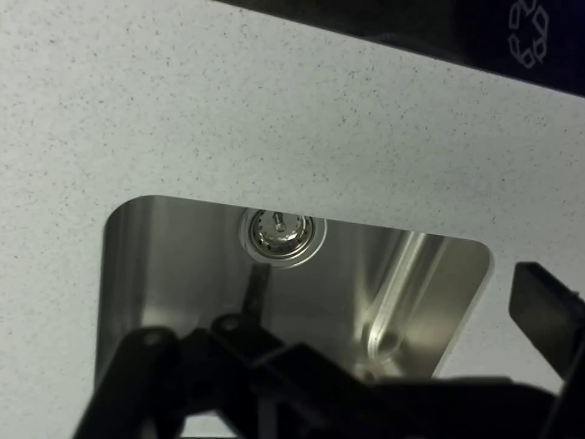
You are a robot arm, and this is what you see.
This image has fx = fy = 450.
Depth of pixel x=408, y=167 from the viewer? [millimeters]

387

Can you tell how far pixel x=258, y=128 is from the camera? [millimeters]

351

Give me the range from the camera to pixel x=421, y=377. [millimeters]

572

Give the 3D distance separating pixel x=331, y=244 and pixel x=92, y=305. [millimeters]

310

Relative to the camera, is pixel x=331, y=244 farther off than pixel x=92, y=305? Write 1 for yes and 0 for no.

1

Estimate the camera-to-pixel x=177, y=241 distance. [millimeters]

569

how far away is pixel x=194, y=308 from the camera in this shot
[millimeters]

615

